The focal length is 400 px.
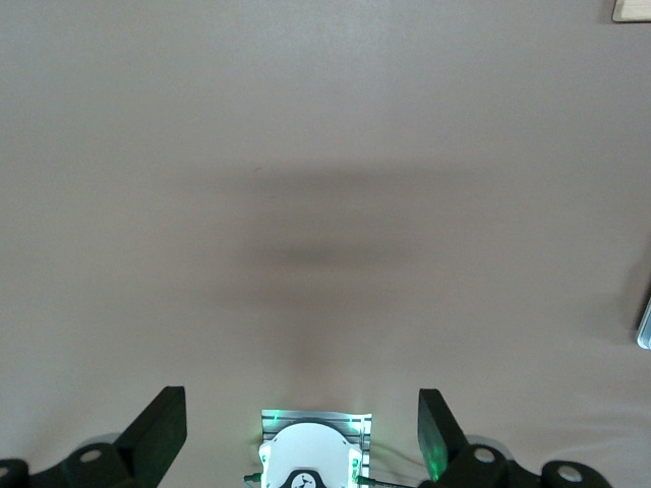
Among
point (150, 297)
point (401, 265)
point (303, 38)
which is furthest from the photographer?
point (150, 297)

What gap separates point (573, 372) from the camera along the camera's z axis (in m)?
0.638

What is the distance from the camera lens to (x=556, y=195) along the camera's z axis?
52.5 centimetres

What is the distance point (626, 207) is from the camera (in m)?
0.528

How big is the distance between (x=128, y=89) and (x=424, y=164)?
1.279ft

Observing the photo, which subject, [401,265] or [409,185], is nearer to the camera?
[409,185]

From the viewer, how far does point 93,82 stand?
493 mm

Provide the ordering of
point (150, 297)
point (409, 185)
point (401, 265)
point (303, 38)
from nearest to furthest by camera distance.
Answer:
point (303, 38) → point (409, 185) → point (401, 265) → point (150, 297)

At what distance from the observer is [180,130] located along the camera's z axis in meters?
0.512

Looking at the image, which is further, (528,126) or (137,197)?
(137,197)

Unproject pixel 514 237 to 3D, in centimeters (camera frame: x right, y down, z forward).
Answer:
(26.0, -1.5, 55.1)

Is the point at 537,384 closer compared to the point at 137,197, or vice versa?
the point at 137,197

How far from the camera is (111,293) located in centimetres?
61.5

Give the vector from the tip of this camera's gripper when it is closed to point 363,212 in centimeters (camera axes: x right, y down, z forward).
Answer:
(5.9, -11.1, 38.2)

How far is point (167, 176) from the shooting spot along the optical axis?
0.537m

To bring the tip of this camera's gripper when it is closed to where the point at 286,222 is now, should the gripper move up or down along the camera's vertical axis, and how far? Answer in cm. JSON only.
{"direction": "up", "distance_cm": 9.9}

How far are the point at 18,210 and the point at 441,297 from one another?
0.633 meters

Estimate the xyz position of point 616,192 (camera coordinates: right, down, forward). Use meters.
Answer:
(0.384, -0.074, 0.520)

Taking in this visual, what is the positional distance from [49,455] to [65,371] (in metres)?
0.230

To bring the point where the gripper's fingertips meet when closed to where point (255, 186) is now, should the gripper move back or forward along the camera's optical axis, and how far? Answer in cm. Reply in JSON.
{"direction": "forward", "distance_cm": 37.3}

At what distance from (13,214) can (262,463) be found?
566 millimetres

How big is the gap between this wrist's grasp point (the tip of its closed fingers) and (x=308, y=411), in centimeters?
57.6

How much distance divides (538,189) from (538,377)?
32.3 centimetres

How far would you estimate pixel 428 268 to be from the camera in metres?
0.575

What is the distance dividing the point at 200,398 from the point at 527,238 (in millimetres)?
594

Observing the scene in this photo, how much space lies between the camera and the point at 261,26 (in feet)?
1.512

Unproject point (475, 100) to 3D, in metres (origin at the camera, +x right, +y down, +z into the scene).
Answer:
(0.181, -0.183, 0.483)
